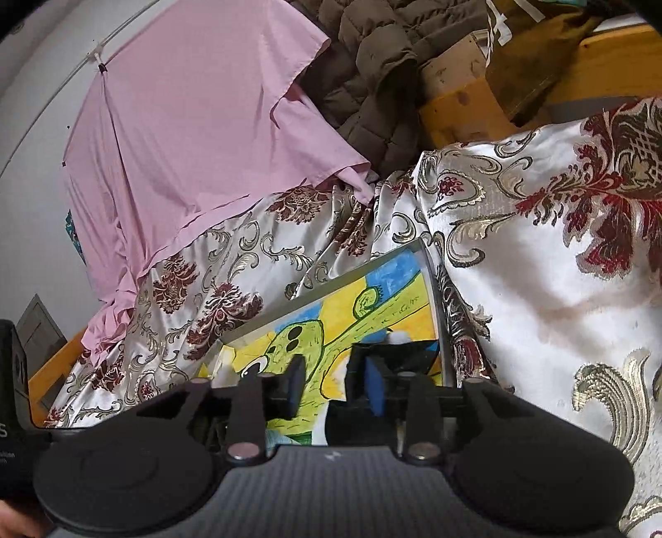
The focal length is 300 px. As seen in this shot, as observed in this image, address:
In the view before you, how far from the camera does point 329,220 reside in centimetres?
57.6

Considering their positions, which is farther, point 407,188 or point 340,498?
point 407,188

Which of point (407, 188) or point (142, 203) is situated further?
point (142, 203)

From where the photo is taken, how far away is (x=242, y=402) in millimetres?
79

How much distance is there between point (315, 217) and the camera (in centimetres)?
58.6

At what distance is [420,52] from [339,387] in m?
0.561

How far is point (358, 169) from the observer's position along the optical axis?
24.97 inches

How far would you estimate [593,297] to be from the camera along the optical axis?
0.109 m

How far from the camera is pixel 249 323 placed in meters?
0.450

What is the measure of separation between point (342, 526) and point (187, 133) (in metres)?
1.126

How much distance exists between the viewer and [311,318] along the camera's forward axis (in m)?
0.394

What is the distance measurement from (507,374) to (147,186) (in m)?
1.171

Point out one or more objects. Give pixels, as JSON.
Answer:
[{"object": "tray", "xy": [434, 290]}]

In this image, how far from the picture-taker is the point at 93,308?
1130 millimetres

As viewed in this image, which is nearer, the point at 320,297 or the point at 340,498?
the point at 340,498

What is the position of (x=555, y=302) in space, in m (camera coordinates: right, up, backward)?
(0.112, -0.008, -0.127)

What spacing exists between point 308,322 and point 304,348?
4.6 centimetres

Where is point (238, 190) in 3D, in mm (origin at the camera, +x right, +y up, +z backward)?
(-301, 300, -888)
